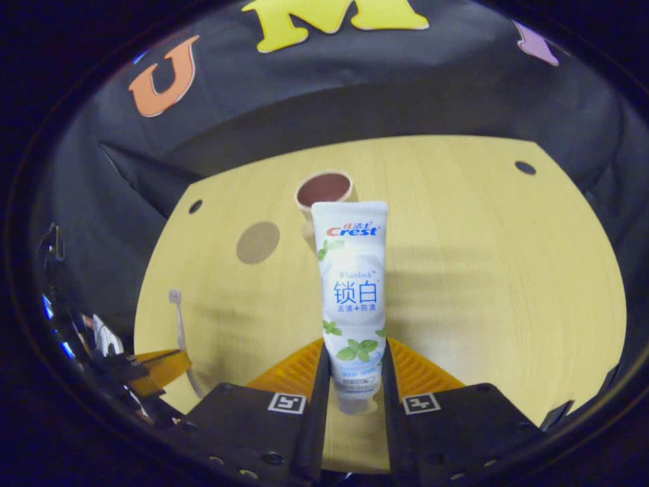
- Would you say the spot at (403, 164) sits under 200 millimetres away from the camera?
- no
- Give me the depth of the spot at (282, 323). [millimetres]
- 241 millimetres
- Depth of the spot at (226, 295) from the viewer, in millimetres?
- 294 millimetres
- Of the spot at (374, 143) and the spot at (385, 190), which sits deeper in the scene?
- the spot at (374, 143)
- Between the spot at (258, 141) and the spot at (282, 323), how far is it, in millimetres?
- 511 millimetres
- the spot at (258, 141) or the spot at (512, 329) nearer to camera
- the spot at (512, 329)
